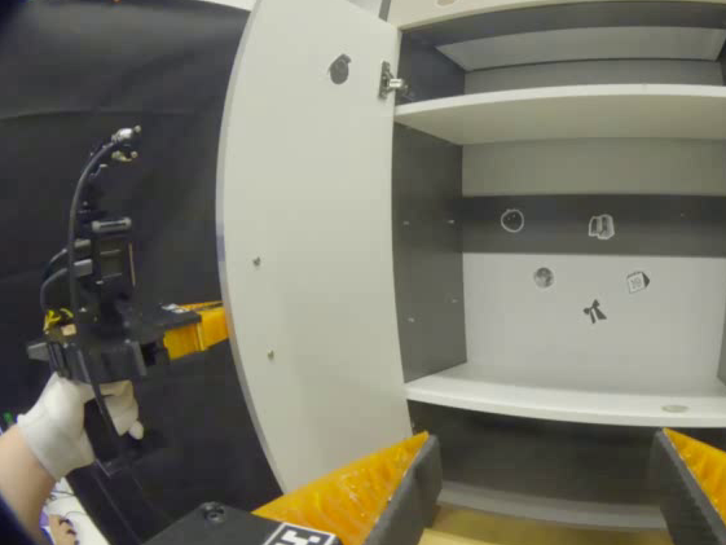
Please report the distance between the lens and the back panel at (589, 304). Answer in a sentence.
Measured from the camera, the back panel at (589, 304) is 71.9 cm away.
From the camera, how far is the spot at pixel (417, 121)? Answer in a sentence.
The z-distance from the camera to the spot at pixel (417, 121) is 59.6 cm.
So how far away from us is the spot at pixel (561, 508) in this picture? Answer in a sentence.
The photo places the spot at pixel (561, 508) at a depth of 55.6 cm.
